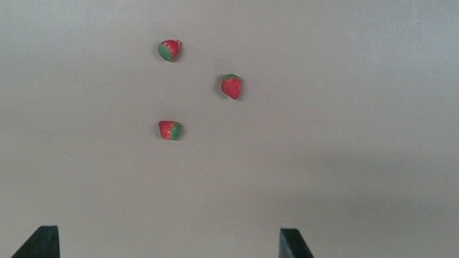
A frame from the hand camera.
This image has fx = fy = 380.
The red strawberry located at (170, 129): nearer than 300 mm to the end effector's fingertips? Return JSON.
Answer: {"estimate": false}
